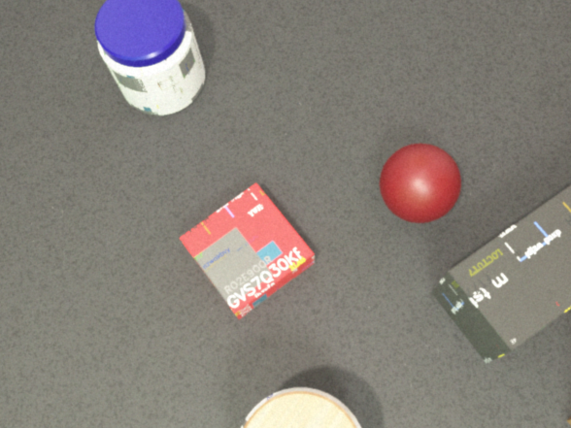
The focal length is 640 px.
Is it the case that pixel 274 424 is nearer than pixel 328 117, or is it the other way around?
pixel 274 424

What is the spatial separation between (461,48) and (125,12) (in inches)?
12.38

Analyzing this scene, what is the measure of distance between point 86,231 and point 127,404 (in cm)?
15.6

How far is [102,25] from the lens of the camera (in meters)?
0.53

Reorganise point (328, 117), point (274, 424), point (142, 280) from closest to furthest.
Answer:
point (274, 424)
point (142, 280)
point (328, 117)

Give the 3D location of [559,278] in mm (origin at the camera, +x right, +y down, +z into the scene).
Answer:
(197, 46, 460)

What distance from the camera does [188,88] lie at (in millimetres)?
581

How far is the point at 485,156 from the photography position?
57.4cm

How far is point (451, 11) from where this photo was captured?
628mm

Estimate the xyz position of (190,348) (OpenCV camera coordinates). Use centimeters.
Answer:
(-7.9, 11.2, 52.9)

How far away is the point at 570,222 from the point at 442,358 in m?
0.14

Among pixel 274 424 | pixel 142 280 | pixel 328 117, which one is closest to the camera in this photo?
pixel 274 424

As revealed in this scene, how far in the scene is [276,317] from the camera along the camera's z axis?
534 millimetres

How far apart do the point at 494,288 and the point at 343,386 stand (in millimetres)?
145

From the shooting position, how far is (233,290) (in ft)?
1.69

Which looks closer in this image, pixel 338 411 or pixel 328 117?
pixel 338 411

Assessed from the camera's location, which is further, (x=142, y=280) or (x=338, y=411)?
(x=142, y=280)

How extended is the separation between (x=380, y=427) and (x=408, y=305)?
10.1cm

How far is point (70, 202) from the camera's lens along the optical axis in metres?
0.58

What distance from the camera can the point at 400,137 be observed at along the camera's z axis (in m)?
0.58

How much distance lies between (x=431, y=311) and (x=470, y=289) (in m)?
0.08

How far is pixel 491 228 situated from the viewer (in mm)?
551

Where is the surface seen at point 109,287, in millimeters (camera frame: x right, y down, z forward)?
(-152, 64, 550)
